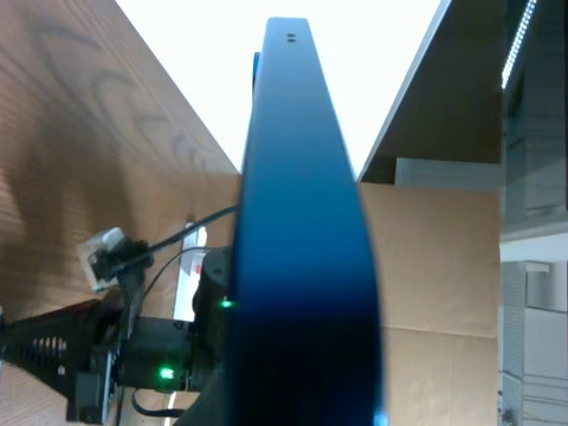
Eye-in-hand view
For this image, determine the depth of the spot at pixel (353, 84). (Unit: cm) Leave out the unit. 59.9
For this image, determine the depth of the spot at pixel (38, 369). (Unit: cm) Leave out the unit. 29.4
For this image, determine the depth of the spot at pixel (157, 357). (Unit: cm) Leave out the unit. 30.1
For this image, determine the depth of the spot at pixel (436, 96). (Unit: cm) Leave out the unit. 112.9
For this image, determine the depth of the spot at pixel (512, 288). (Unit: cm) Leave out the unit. 329.4
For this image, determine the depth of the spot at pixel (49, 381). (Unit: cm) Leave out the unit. 29.3
